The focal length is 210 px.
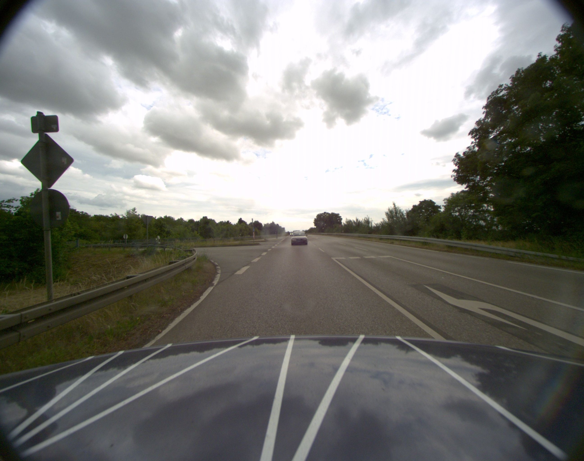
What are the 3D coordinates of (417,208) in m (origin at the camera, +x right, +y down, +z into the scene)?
(31.81, -6.17, 52.43)

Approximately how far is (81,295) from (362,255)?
46.9ft

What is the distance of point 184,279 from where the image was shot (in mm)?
6535

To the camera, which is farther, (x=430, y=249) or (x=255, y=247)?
(x=255, y=247)

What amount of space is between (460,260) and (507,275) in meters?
3.30

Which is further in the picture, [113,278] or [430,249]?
[430,249]

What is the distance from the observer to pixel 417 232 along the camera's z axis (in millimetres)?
20599

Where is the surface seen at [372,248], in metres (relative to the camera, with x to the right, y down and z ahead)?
(6.15, 1.24, 15.93)

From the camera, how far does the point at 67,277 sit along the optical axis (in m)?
11.5

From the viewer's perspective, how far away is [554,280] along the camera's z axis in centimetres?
581

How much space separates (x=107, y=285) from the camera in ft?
32.6

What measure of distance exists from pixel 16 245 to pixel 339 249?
20.6 metres

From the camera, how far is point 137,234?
121 ft

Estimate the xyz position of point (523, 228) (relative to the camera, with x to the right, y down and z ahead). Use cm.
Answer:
(2300, -41, 2051)

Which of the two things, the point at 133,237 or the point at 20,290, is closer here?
the point at 20,290

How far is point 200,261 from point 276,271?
4.18 m

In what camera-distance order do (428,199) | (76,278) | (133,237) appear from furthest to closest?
(428,199), (133,237), (76,278)

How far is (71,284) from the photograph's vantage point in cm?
1111

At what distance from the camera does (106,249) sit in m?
15.9

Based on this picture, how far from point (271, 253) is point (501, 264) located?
11.9m

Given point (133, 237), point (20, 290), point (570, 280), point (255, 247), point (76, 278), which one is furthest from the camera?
point (133, 237)

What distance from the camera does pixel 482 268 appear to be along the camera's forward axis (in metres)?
7.76

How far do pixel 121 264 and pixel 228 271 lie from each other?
9.16m
